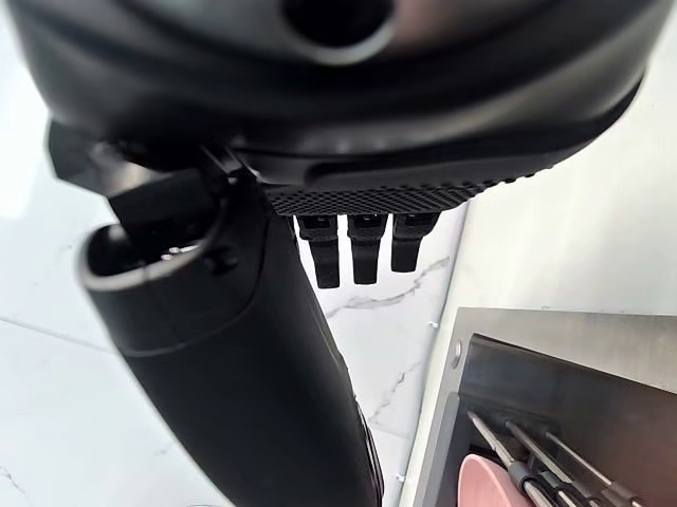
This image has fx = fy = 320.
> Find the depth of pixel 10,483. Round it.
17 inches
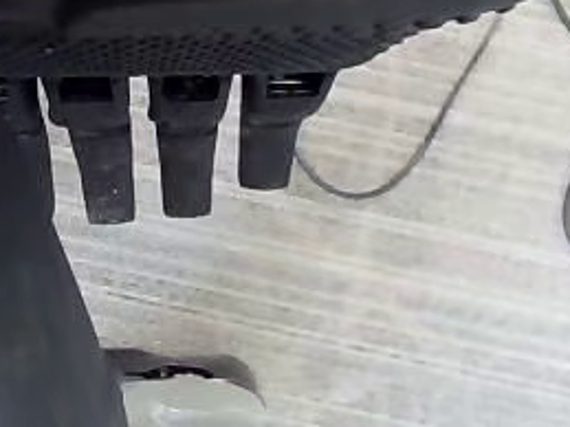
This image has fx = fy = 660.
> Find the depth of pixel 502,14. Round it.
27 inches
